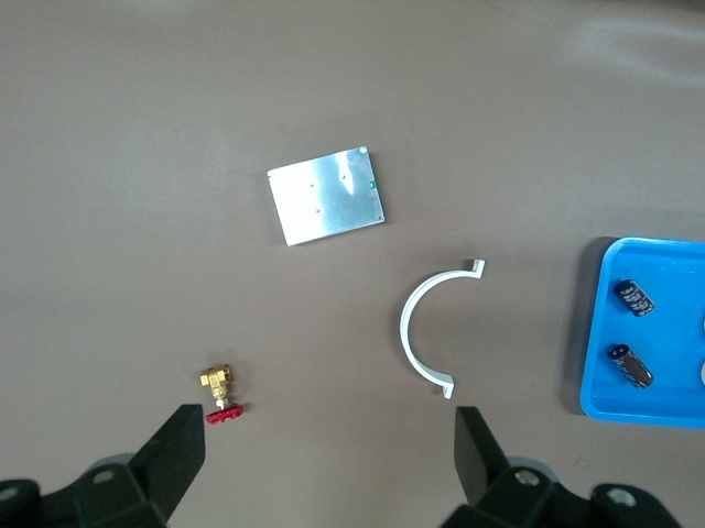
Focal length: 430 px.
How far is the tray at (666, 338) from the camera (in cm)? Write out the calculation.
True size ≈ 25.8 cm
Edge pixels: (641, 422), (655, 239)
Size in the image = √((655 − 641)² + (422 − 239)²) = 184 px
Depth = focal length × true size ÷ size in the image = 430 × 25.8 ÷ 184 = 60.3 cm
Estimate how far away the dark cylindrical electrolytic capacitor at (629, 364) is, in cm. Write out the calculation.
True size ≈ 7.0 cm
Edge pixels: (614, 346), (647, 385)
Size in the image = √((647 − 614)² + (385 − 346)²) = 51 px
Depth = focal length × true size ÷ size in the image = 430 × 7.0 ÷ 51 = 59.0 cm
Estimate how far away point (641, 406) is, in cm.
61.6
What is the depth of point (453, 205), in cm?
58.9
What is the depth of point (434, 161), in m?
0.581
